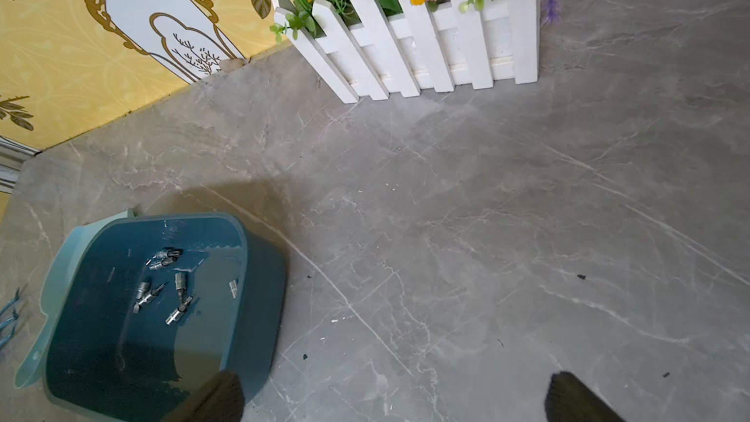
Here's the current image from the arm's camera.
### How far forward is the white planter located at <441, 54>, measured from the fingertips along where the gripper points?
Approx. 24.4 cm

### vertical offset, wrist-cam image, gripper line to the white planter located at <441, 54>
6.7 cm up

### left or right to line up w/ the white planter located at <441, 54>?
Right

